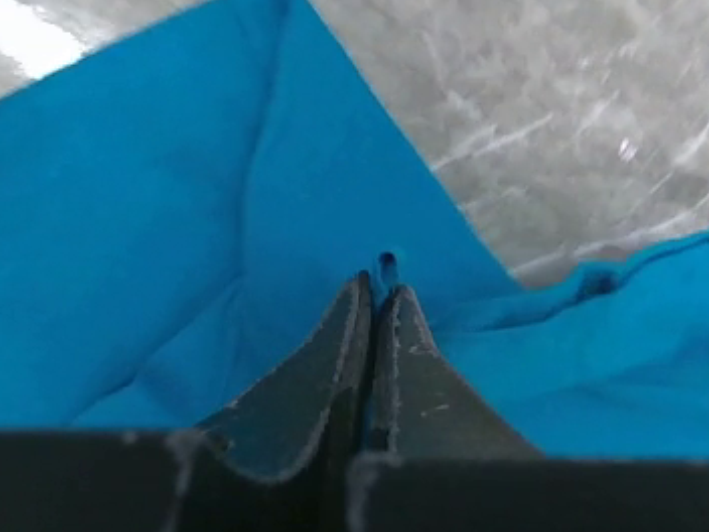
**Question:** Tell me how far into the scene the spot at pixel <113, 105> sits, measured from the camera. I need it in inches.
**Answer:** It's about 8.7 inches away.

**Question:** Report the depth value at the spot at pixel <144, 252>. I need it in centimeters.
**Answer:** I'd say 22.6 centimeters.

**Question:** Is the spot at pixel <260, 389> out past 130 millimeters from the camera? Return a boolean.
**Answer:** false

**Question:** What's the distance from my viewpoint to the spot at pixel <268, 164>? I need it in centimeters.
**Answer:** It's about 23.4 centimeters away.

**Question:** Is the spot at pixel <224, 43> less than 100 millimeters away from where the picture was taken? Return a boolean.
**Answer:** false

